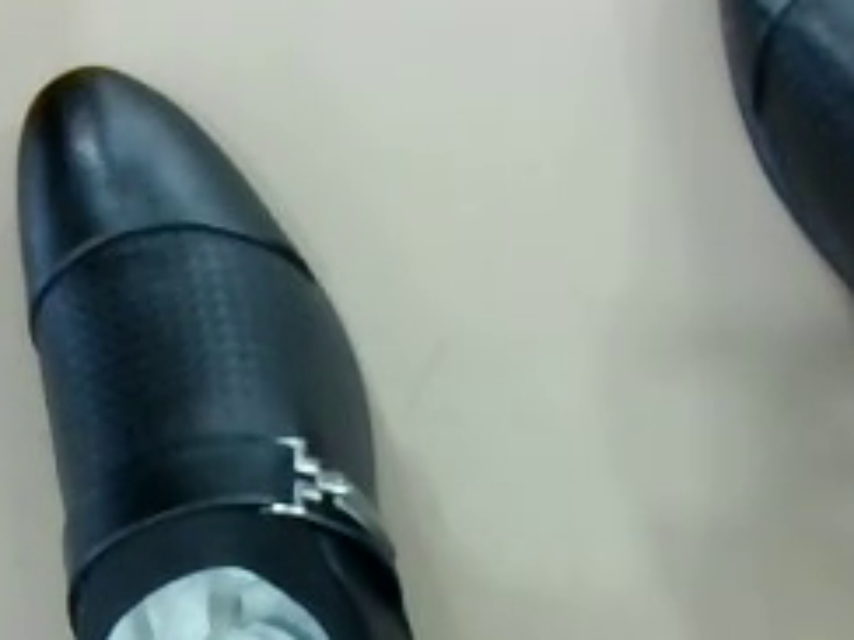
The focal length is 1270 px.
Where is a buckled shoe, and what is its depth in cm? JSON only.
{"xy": [218, 533], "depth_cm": 29.5}
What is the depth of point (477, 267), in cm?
38.4
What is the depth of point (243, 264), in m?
0.350
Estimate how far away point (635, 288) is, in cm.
37.8
